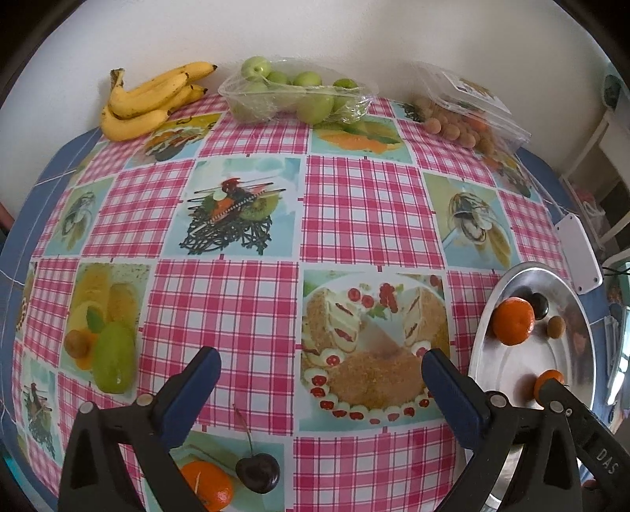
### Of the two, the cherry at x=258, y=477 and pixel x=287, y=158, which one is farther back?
pixel x=287, y=158

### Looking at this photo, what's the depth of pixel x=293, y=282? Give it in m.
around 0.173 metres

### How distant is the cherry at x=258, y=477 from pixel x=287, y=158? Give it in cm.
around 26.5 centimetres

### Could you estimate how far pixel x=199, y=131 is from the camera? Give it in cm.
around 24.5 centimetres

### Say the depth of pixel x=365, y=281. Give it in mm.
around 177 millimetres

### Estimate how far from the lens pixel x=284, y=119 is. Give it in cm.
around 24.6 centimetres

